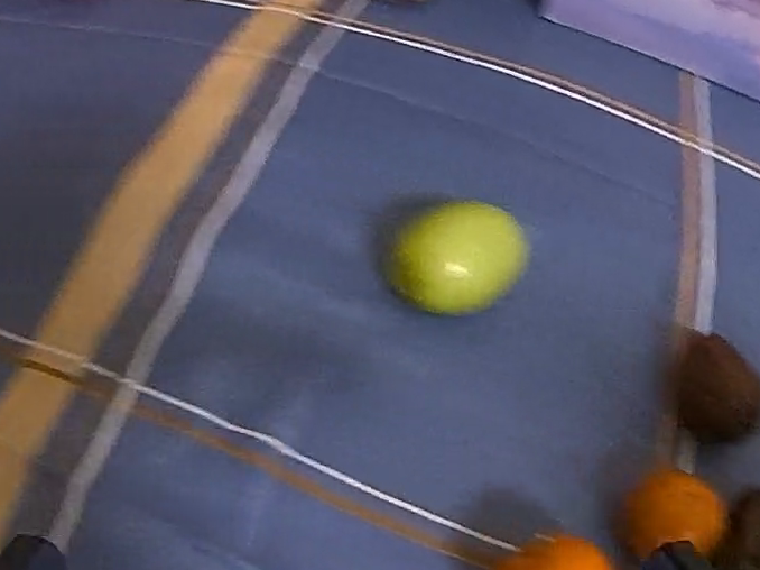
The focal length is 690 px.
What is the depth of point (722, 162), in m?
0.306
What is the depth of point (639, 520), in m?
0.205
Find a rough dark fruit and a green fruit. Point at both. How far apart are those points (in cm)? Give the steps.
Rough dark fruit: pixel (717, 387), depth ≈ 22.3 cm
Green fruit: pixel (462, 255), depth ≈ 23.5 cm
Offset across the image ≈ 10.5 cm
Depth offset = 23.5 − 22.3 = 1.2 cm
Straight-line distance = √(offset across the image² + depth offset²) = √(10.5² + 1.2²) = 10.6 cm
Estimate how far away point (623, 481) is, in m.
0.229
